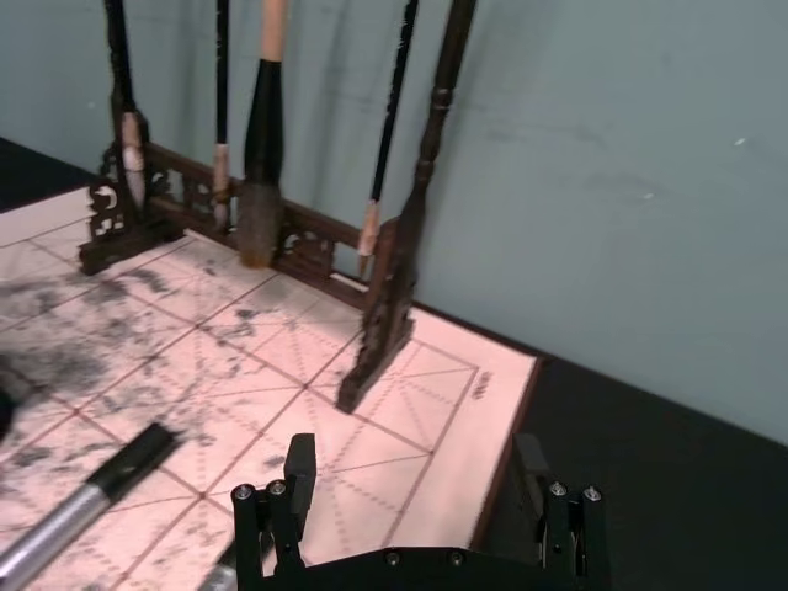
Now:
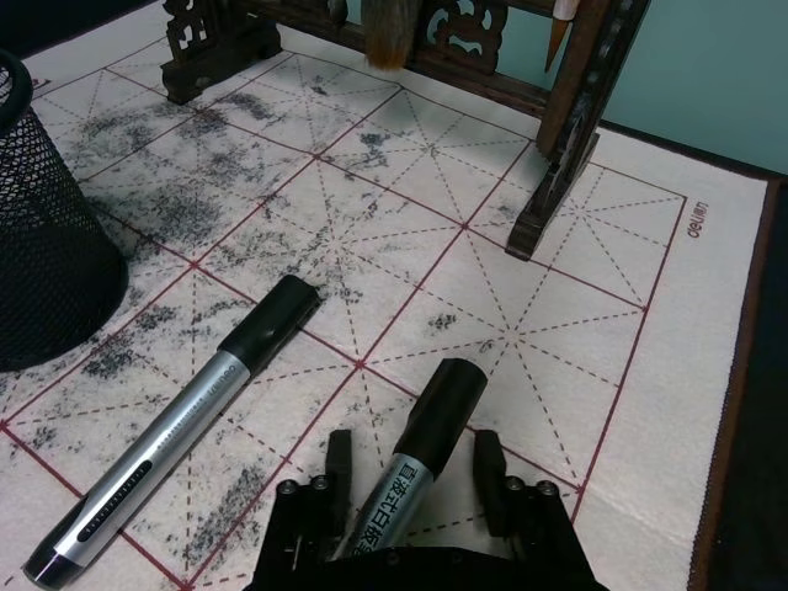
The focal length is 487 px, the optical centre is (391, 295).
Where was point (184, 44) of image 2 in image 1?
[102, 231]
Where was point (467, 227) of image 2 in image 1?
[308, 387]
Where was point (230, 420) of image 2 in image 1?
[83, 543]
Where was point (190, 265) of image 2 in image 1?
[72, 412]
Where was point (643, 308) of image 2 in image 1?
[430, 452]
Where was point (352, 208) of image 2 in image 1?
[219, 369]
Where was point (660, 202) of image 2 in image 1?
[458, 371]
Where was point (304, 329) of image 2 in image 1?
[161, 466]
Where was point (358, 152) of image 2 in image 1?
[232, 323]
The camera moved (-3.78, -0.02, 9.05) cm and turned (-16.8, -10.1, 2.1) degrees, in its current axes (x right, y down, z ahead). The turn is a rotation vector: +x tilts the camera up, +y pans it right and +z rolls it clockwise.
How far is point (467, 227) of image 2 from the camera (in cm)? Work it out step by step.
Same point in image 1: (308, 387)
Lens distortion: small
Corrected for the turn = (308, 387) rotated by (16.8, 10.1, -2.1) degrees = (396, 244)
Parallax in x = 396 − 467 = -71 px
Pixels from centre = 396 − 391 = 5 px
Depth = (focal length × move right − pixels from centre × move ahead) / parallax = (487 × (-3.78) − 5 × 9.05) / (-71) = (-1840.86 − 45.25) / (-71) = -1886.11 / (-71) = 26.6 cm
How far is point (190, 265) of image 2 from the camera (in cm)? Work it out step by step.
Same point in image 1: (72, 412)
Lens distortion: small
Corrected for the turn = (72, 412) rotated by (16.8, 10.1, -2.1) degrees = (191, 272)
Parallax in y = 272 − 265 = 7 px, too small to triangulate
Estimated depth ≈ 24.2 cm
